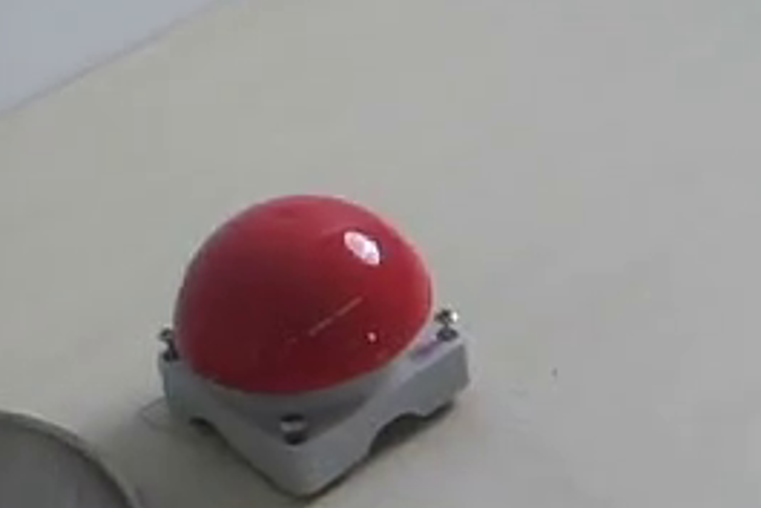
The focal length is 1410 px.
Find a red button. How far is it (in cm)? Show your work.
Position in the image: (308, 291)
Edges: (179, 295), (432, 295)
Size in pixels = 432 − 179 = 253 px
True size ≈ 8.5 cm
Distance = focal length × true size / size in pixels = 1410 × 8.5 / 253 = 47.4 cm
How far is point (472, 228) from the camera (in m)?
0.588
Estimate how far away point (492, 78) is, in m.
0.695
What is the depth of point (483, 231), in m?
0.585
